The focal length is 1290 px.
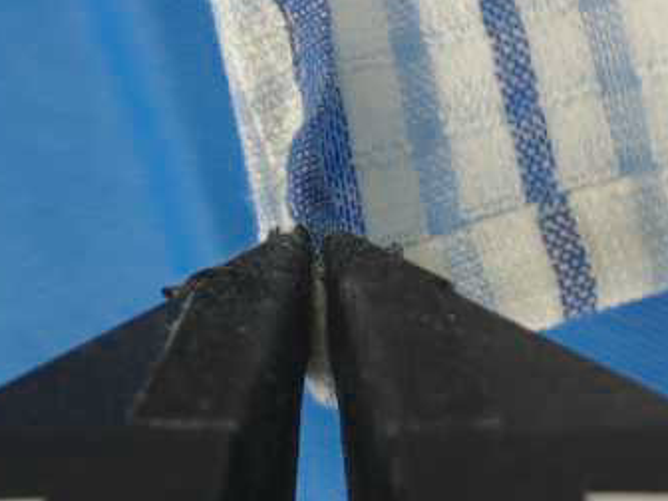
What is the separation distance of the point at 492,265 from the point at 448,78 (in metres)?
0.03

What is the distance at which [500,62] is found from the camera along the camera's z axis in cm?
19.1

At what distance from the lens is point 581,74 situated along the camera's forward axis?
0.626 ft

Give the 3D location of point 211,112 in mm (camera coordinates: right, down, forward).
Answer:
(-21, -24, 223)

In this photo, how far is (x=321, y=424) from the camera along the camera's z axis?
0.22 m

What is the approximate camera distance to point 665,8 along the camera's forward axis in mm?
191

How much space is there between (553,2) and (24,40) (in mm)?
98

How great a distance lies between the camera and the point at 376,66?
191 mm

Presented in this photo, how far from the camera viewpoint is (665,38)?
0.625 feet

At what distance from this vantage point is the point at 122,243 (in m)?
0.23

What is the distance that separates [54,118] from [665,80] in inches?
4.22

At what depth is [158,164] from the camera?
0.745 ft

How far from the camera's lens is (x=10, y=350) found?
0.23 meters

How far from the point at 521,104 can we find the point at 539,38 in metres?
0.01

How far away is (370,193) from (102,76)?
6.5 cm

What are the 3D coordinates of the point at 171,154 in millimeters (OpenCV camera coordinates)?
(-28, -17, 226)

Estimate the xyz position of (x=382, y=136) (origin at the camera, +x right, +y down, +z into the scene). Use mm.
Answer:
(7, -17, 191)
